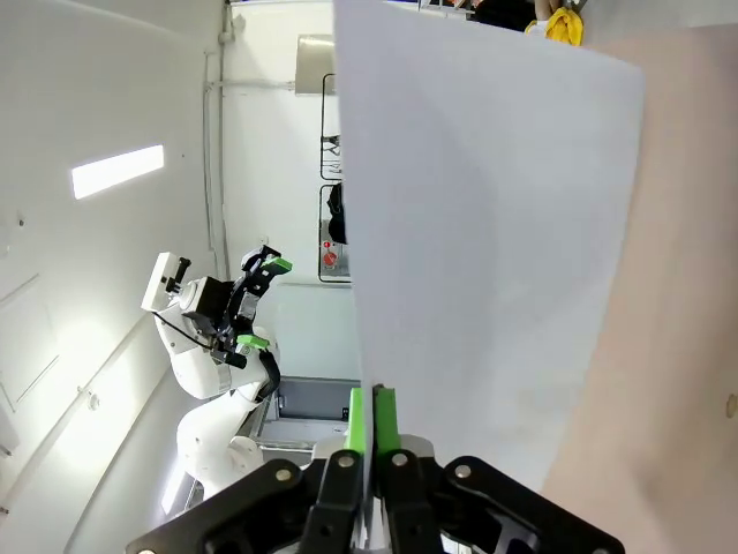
Q1. What depth would a depth sensor at the camera report for the spot at (51, 285)?
A1. 1.69 meters

Q2. Find the distance between the spot at (271, 315) and the camera.
A2. 4.79 meters

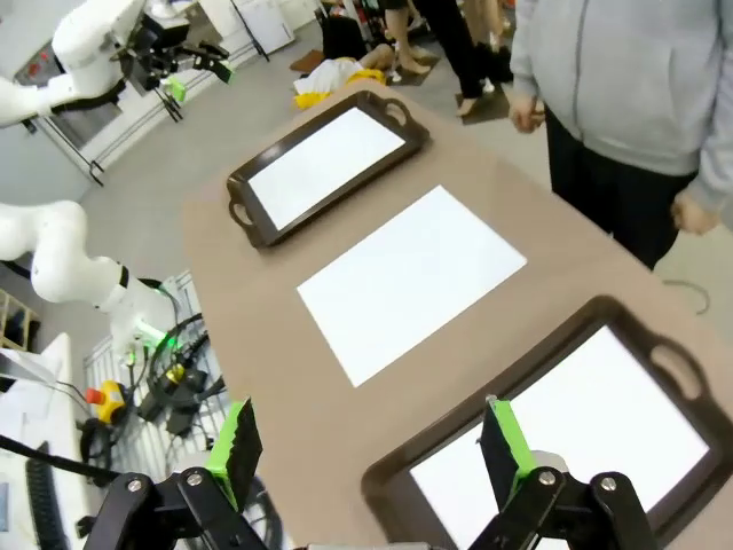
Q3. What depth would a depth sensor at the camera report for the spot at (608, 86)?
A3. 0.49 meters

Q4. Find the distance between the spot at (64, 288) and the camera.
A4. 0.65 meters

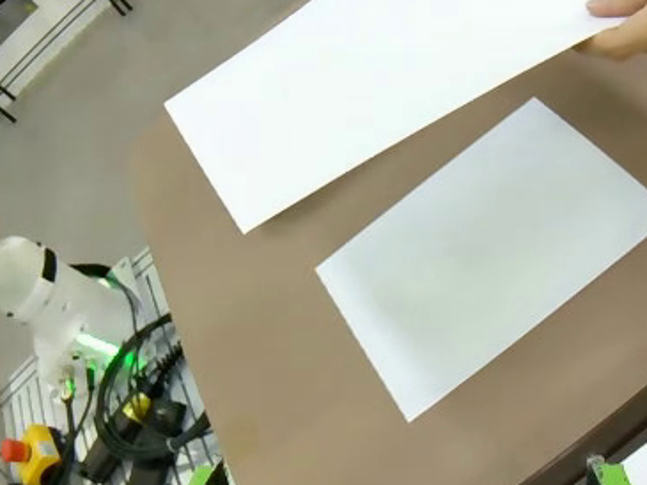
Q5. What depth would a depth sensor at the camera report for the spot at (98, 156)?
A5. 2.95 meters

Q6. Find the distance between the spot at (254, 482) and the camera.
A6. 0.58 meters

